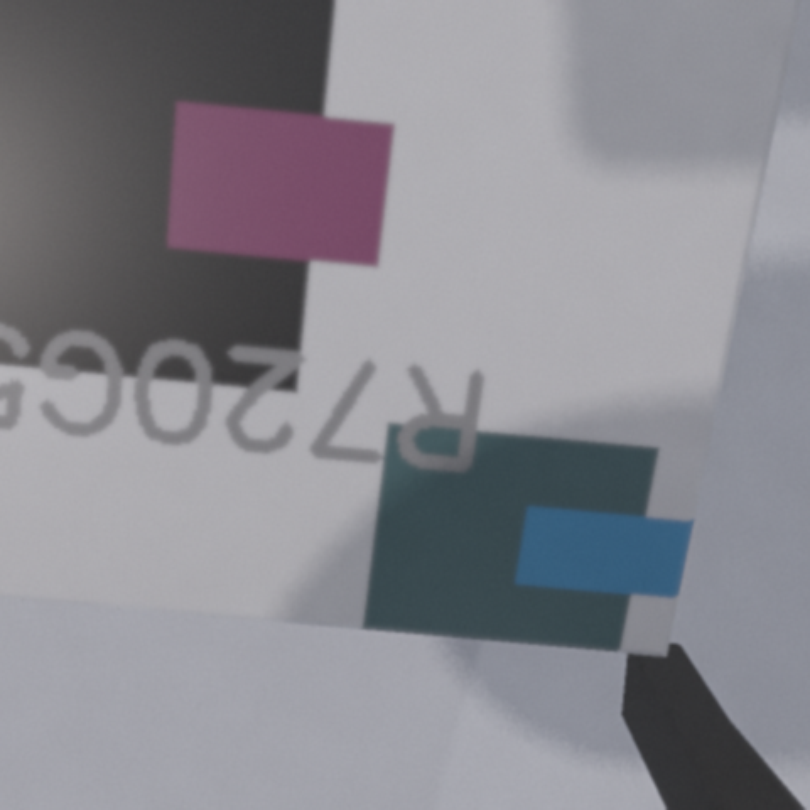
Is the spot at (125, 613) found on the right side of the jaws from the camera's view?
no
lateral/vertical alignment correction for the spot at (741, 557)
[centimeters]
7.0 centimetres to the right, 0.1 centimetres up
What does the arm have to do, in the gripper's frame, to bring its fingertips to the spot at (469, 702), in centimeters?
3.1 centimetres to the right, 2.3 centimetres down, 3.2 centimetres forward
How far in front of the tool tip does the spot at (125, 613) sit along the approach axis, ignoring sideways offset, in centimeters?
3.1 centimetres
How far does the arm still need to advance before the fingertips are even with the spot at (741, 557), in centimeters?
3.4 centimetres
